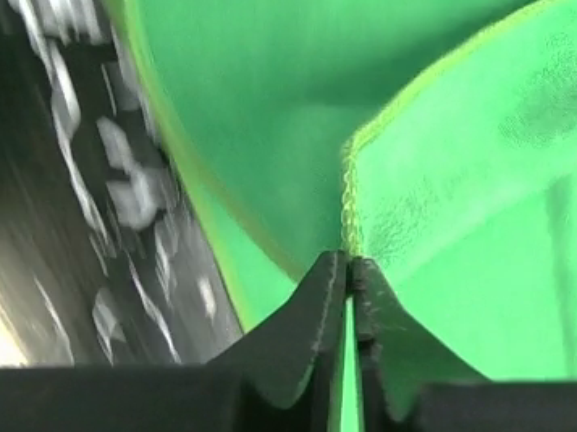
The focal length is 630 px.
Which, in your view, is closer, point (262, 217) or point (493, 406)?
point (493, 406)

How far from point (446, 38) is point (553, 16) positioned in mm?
55

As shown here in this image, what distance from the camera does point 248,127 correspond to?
25.0 centimetres

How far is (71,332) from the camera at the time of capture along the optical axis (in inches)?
9.72

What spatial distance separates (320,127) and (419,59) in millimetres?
54

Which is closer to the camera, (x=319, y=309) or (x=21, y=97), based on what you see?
(x=319, y=309)

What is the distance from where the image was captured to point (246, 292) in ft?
0.851

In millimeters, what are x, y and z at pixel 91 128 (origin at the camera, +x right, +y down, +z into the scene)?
(-72, -33, 241)

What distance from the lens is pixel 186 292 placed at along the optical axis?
10.13 inches

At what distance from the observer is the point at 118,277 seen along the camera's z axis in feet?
0.819

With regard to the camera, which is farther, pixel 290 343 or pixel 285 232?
pixel 285 232

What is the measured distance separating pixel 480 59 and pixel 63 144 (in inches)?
6.86

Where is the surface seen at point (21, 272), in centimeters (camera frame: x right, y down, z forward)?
(-9.6, 2.0, 24.0)

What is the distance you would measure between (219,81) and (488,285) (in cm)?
15.6

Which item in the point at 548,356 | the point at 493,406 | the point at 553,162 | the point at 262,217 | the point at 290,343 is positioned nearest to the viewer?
the point at 493,406

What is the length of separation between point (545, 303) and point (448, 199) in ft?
0.299

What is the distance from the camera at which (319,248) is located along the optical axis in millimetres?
262

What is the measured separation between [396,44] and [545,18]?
0.246 ft

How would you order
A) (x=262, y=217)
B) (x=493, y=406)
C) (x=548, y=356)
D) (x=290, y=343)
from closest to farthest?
(x=493, y=406)
(x=290, y=343)
(x=262, y=217)
(x=548, y=356)

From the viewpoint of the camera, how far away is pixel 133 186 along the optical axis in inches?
9.73

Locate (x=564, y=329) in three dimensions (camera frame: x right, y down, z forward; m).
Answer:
(0.141, 0.058, 0.311)

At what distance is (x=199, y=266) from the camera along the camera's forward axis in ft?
0.845

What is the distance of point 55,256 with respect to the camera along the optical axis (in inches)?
9.54
